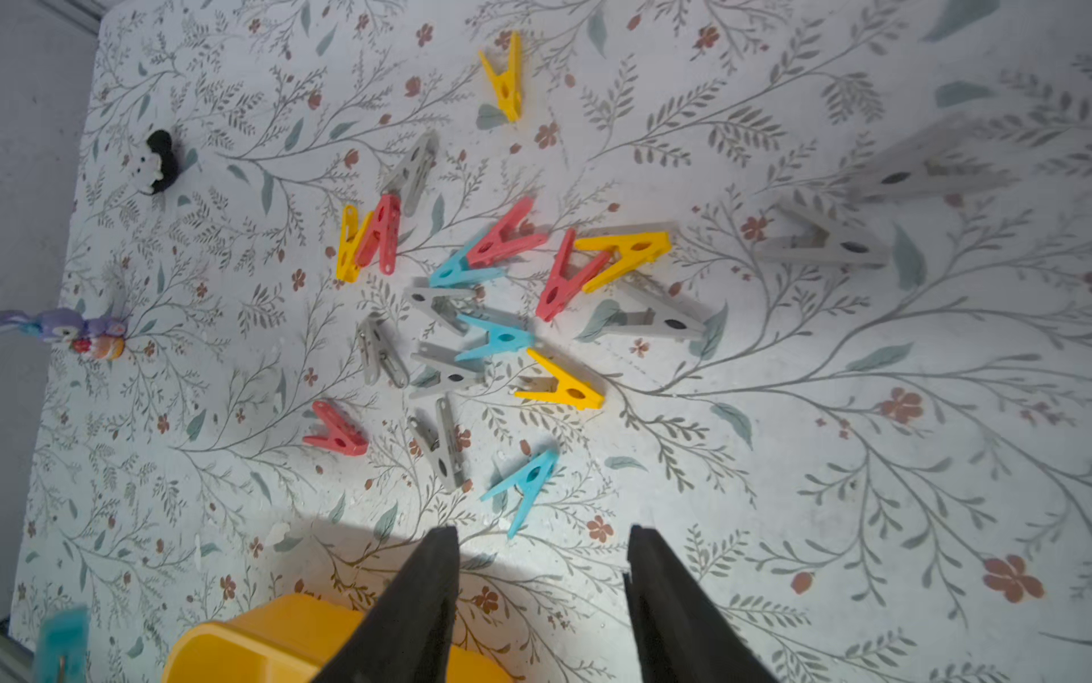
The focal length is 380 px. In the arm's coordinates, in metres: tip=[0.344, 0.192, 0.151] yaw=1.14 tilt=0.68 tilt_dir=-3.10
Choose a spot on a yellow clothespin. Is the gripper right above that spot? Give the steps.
Yellow clothespin: pixel (574, 394)
Going straight down, the gripper lands at: (626, 460)
Offset right in the picture ≈ -0.029 m
Offset up in the picture ≈ 0.036 m
Picture right, in the arm's axes = (cos(yaw), sin(yaw)) = (cos(1.14), sin(1.14)) = (0.418, 0.909)
Picture up, in the arm's axes = (-sin(yaw), cos(yaw)) = (-0.909, 0.418)
Move = offset right × picture right + offset up × picture up = -0.029 × (0.418, 0.909) + 0.036 × (-0.909, 0.418) = (-0.045, -0.011) m
Target = tip + move = (0.344, 0.192) + (-0.045, -0.011) = (0.299, 0.181) m
Length of the move = √((-0.045)² + (-0.011)²) = 0.046 m
Lined up (within 0.02 m)? 0.046 ≥ 0.02, so no
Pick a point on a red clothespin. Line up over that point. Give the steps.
Red clothespin: pixel (347, 442)
Going straight down, the gripper lands at: (626, 460)
Offset right in the picture ≈ -0.200 m
Offset up in the picture ≈ 0.002 m
Picture right, in the arm's axes = (cos(yaw), sin(yaw)) = (cos(1.14), sin(1.14)) = (0.418, 0.909)
Picture up, in the arm's axes = (-sin(yaw), cos(yaw)) = (-0.909, 0.418)
Move = offset right × picture right + offset up × picture up = -0.200 × (0.418, 0.909) + 0.002 × (-0.909, 0.418) = (-0.085, -0.181) m
Target = tip + move = (0.344, 0.192) + (-0.085, -0.181) = (0.259, 0.011) m
Length of the move = √((-0.085)² + (-0.181)²) = 0.200 m
Lined up before the move (within 0.02 m)? 0.200 ≥ 0.02, so no
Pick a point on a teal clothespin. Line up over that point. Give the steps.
Teal clothespin: pixel (532, 475)
Going straight down, the gripper lands at: (626, 460)
Offset right in the picture ≈ -0.057 m
Offset up in the picture ≈ -0.011 m
Picture right, in the arm's axes = (cos(yaw), sin(yaw)) = (cos(1.14), sin(1.14)) = (0.418, 0.909)
Picture up, in the arm's axes = (-sin(yaw), cos(yaw)) = (-0.909, 0.418)
Move = offset right × picture right + offset up × picture up = -0.057 × (0.418, 0.909) + (-0.011) × (-0.909, 0.418) = (-0.014, -0.056) m
Target = tip + move = (0.344, 0.192) + (-0.014, -0.056) = (0.330, 0.136) m
Length of the move = √((-0.014)² + (-0.056)²) = 0.058 m
Lined up before the move (within 0.02 m)? 0.058 ≥ 0.02, so no
